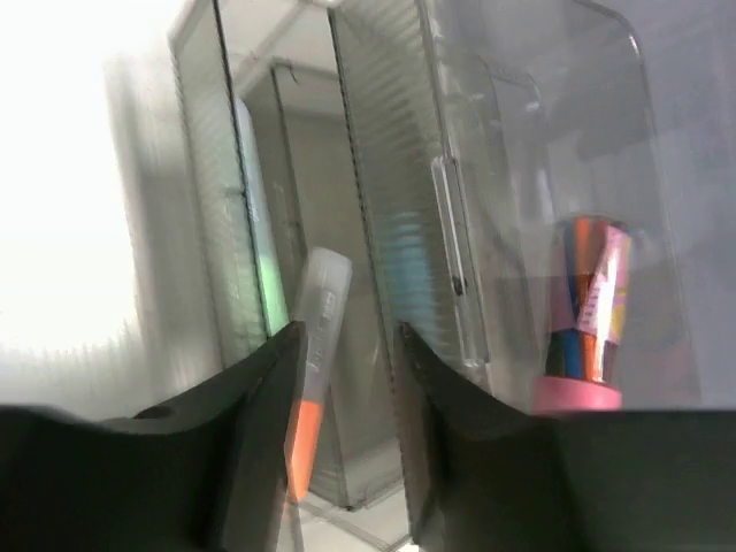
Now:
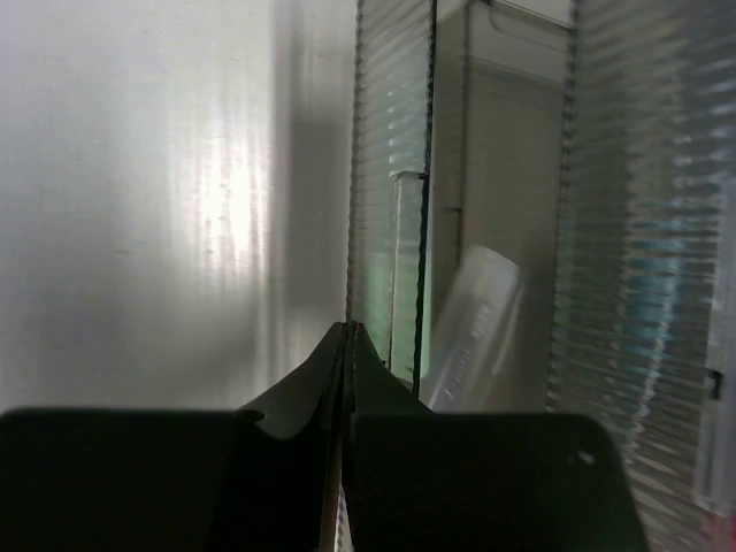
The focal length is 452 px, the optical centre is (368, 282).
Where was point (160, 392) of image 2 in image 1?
hidden
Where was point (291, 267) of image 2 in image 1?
[164, 299]
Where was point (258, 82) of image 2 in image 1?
[103, 146]
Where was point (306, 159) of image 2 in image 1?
[160, 205]
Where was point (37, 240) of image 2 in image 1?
out of view
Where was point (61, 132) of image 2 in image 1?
out of view
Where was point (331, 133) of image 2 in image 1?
[179, 181]
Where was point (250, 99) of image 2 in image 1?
[98, 161]
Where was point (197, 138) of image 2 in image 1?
[53, 200]
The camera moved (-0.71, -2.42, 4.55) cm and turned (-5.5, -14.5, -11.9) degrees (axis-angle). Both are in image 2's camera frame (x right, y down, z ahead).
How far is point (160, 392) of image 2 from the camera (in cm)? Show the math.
In image 1: hidden, so can't triangulate
Depth by eye ~ 19.6 cm
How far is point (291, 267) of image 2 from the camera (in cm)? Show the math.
In image 1: (164, 299)
Lens distortion: small
Without the rotation = (164, 299) rotated by (5.5, 14.5, 11.9) degrees = (294, 228)
Shift in y = 228 - 267 = -39 px
Pixels from centre = 228 - 282 = -54 px
Depth = (focal length * move down - pixels from centre * move ahead) / shift = (452 * (-2.42) - (-54) * 4.55) / (-39) = (-1093.84 - (-245.7)) / (-39) = -848.14 / (-39) = 21.7 cm
